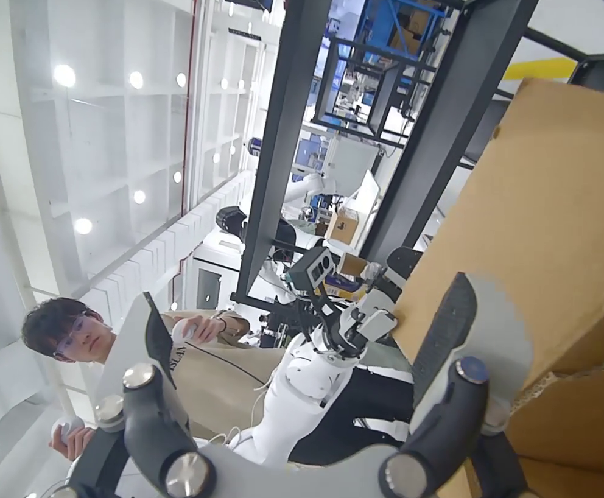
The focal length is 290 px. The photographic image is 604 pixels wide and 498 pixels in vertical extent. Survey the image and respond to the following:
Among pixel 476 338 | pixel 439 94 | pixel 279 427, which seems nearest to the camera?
pixel 476 338

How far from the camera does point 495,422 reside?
67mm

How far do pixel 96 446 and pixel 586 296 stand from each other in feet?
0.716

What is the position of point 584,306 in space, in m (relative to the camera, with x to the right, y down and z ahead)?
(0.150, 0.031, 0.145)

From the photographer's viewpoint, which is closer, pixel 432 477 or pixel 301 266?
pixel 432 477

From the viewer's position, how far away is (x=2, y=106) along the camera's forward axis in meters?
3.055

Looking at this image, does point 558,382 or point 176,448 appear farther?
point 558,382

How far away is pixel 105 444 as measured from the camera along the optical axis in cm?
7.1

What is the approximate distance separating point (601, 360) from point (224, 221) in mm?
1611

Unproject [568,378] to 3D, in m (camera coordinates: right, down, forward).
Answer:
(0.155, 0.076, 0.156)

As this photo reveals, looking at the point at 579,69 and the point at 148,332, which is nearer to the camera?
the point at 148,332

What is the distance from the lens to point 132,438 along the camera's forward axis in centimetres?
6.4

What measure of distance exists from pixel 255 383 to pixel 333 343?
490mm

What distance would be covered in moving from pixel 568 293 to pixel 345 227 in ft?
4.996

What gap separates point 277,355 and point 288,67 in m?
0.724

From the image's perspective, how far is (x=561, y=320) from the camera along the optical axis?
155 millimetres

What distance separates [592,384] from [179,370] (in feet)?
2.832

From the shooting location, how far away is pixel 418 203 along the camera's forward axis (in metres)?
0.593

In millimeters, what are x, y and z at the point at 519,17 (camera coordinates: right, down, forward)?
(324, -348, 410)

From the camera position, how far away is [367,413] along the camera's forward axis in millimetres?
823

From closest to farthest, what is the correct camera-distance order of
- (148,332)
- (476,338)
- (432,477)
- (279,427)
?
1. (432,477)
2. (476,338)
3. (148,332)
4. (279,427)

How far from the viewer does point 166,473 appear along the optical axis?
0.059 m

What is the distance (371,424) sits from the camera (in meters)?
0.840
